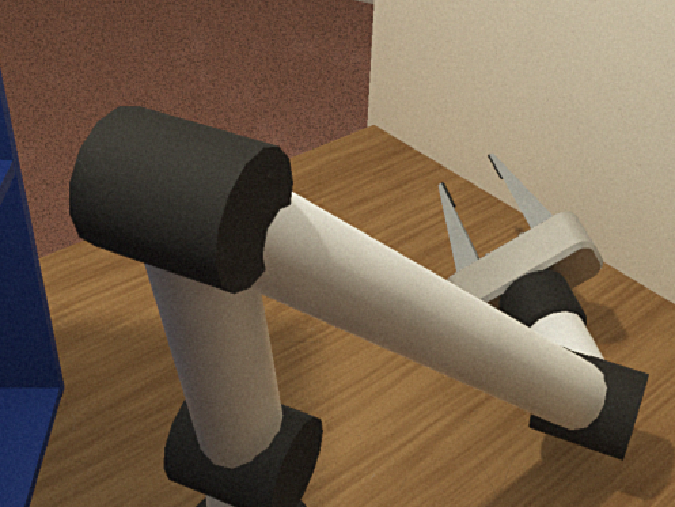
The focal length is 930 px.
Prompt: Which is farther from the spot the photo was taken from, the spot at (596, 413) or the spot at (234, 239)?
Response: spot at (596, 413)

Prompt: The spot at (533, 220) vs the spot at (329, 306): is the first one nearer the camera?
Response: no

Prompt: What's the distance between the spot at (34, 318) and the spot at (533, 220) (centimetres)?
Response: 41.8

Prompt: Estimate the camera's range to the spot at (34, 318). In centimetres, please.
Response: 71.7

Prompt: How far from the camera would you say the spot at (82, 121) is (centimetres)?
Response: 283.3

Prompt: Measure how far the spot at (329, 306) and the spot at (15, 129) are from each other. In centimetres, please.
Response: 252.5

